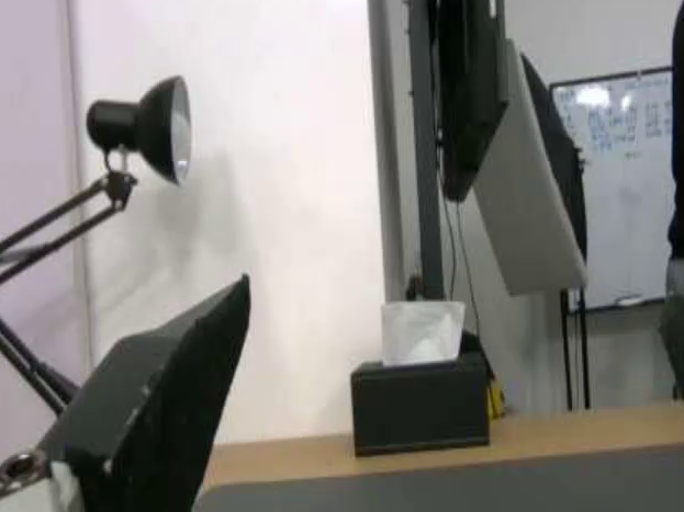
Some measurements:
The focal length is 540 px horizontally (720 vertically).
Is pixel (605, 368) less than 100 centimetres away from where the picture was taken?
no

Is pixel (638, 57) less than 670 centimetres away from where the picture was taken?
yes

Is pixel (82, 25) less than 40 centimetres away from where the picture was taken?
no

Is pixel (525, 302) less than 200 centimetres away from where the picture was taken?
no

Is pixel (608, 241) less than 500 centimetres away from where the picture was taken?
yes

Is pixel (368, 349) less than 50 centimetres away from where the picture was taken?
no

